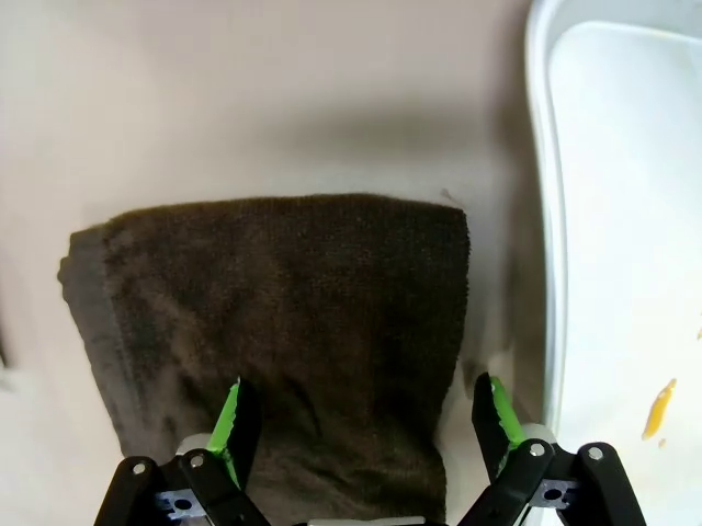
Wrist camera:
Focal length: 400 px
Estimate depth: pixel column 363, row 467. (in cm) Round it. 14 centimeters
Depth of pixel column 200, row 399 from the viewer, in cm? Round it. 15 centimeters
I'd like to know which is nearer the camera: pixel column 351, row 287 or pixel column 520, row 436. Pixel column 520, row 436
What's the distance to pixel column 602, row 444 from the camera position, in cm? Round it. 8 centimeters
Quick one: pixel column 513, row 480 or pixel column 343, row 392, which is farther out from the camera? Pixel column 343, row 392
